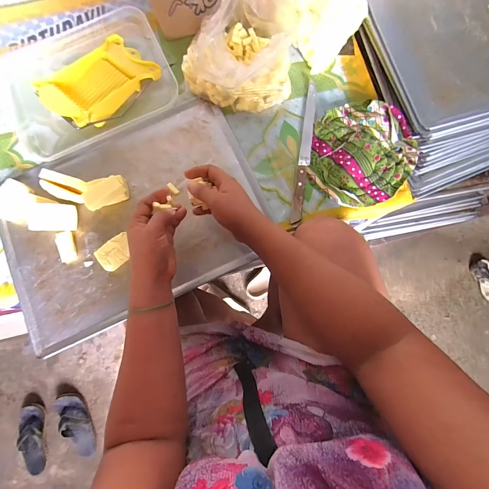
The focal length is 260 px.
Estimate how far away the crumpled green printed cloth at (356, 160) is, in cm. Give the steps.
Opposite edges: (311, 153), (419, 153)
True span across the line of sight ~ 18.7 cm
Apparent span = 419 - 311 = 108 px
Depth = focal length * true span / apparent span = 260 * 18.7 / 108 = 45.0 cm
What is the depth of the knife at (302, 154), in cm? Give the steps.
Opposite edges: (314, 83), (294, 228)
True span across the line of sight ~ 25.9 cm
Apparent span = sqrt((314 - 294)**2 + (228 - 83)**2) = 146 px
Depth = focal length * true span / apparent span = 260 * 25.9 / 146 = 46.1 cm
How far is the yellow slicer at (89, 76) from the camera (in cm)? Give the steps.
Opposite edges: (47, 109), (139, 53)
True span across the line of sight ~ 19.6 cm
Apparent span = sqrt((139 - 47)**2 + (109 - 53)**2) = 108 px
Depth = focal length * true span / apparent span = 260 * 19.6 / 108 = 47.2 cm
